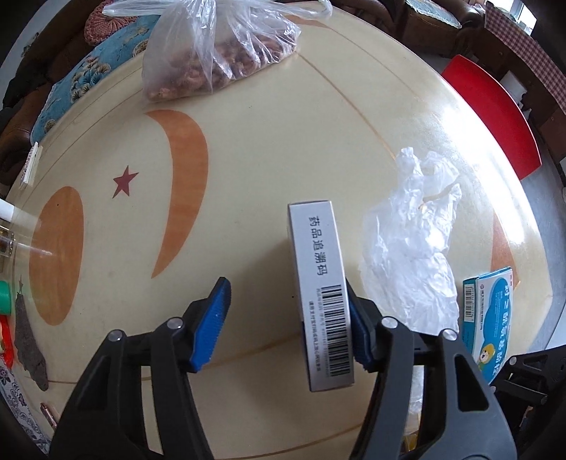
Prompt: Is the white box small enough across to fit a 2 inches opening? (yes/no)
Response: Yes.

